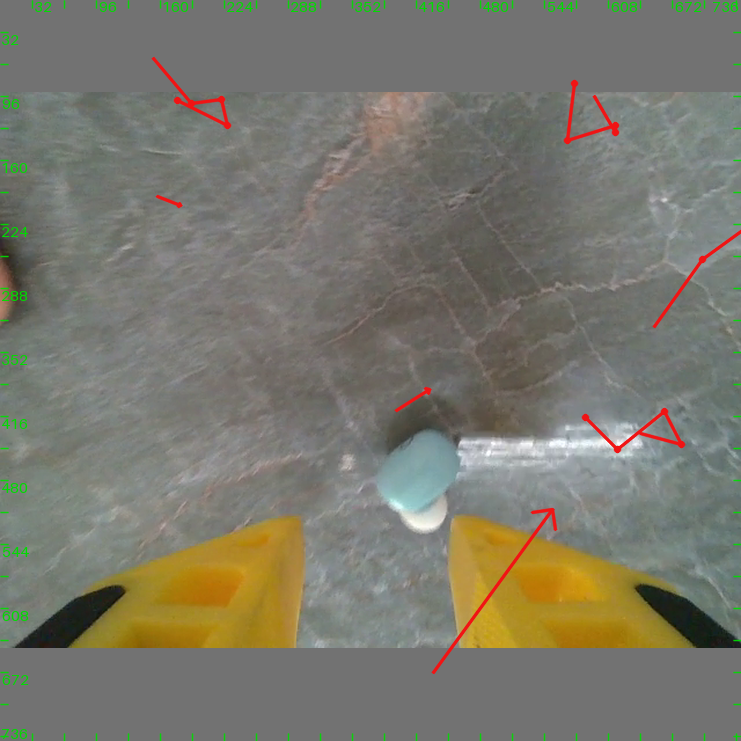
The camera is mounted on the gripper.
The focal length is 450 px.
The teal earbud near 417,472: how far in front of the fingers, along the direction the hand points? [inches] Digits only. 0.5
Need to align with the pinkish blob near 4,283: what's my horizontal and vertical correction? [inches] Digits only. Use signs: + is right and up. (-3.7, 1.6)
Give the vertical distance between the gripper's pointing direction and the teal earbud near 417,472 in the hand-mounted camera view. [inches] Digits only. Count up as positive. 0.2
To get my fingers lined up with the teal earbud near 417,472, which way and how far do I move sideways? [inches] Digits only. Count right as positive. 0.4
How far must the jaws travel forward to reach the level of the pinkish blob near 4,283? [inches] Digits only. 1.7
